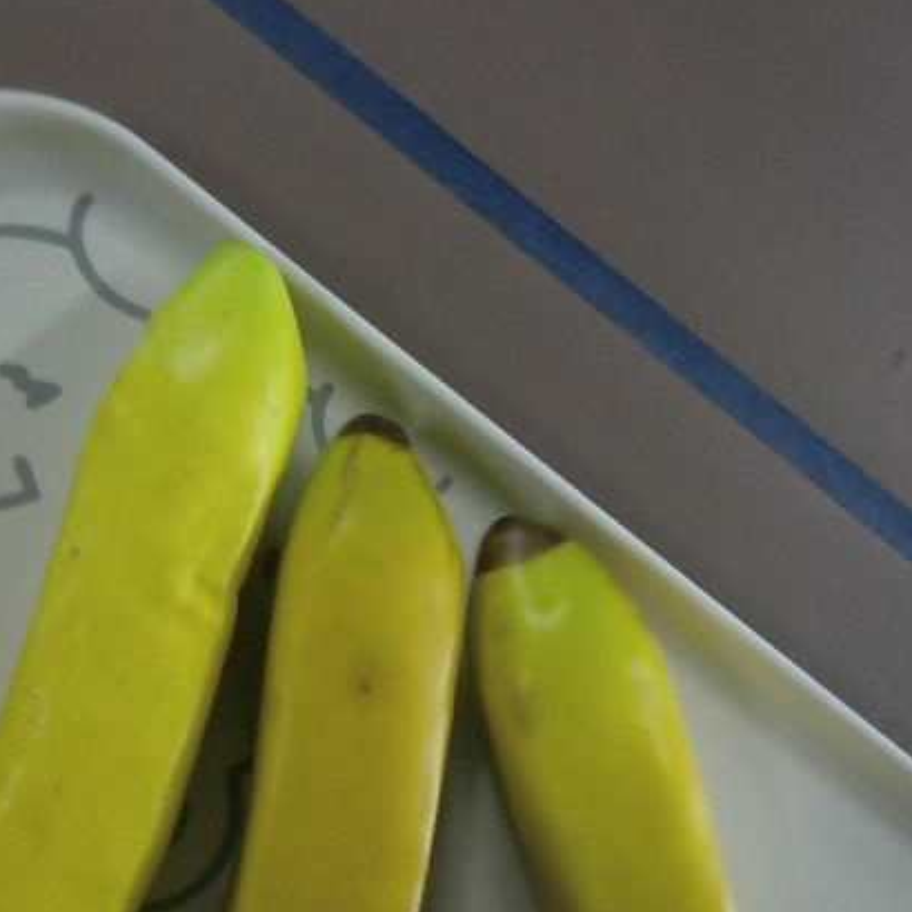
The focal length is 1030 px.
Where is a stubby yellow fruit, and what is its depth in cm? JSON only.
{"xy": [43, 850], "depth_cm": 14.8}
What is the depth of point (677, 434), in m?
0.222
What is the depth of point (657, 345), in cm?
22.3
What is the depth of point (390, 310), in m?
0.207
